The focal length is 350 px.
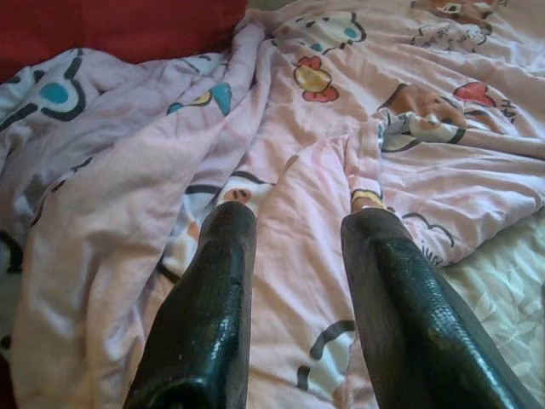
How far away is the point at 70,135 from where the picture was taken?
331 millimetres

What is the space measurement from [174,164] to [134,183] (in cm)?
4.6

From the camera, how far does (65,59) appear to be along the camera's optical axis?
1.232 ft

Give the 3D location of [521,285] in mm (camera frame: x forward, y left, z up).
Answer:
(365, -265, -87)

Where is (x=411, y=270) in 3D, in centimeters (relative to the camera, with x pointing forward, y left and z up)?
(6.5, -2.6, -1.3)

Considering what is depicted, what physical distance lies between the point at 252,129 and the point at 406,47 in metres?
0.397

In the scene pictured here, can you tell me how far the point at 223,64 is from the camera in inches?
20.52

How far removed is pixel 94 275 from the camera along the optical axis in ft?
0.960

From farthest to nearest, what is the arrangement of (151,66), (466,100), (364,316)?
(466,100) → (151,66) → (364,316)

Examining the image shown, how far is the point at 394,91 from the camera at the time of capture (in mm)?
548

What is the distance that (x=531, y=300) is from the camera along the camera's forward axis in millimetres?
354

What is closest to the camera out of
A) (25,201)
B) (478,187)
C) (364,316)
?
(364,316)

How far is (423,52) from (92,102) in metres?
0.574

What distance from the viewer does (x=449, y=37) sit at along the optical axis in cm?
68.6

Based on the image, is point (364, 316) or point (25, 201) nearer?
point (364, 316)

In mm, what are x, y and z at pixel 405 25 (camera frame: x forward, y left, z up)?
(698, -268, 368)

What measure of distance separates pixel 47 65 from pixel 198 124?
0.172 meters

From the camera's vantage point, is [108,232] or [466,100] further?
[466,100]

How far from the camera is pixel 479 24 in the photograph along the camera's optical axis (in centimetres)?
76.8

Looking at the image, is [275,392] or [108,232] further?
[108,232]

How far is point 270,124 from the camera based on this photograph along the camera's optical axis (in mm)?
491

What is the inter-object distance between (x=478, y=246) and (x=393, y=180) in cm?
11.7

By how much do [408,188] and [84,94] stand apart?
37.6cm
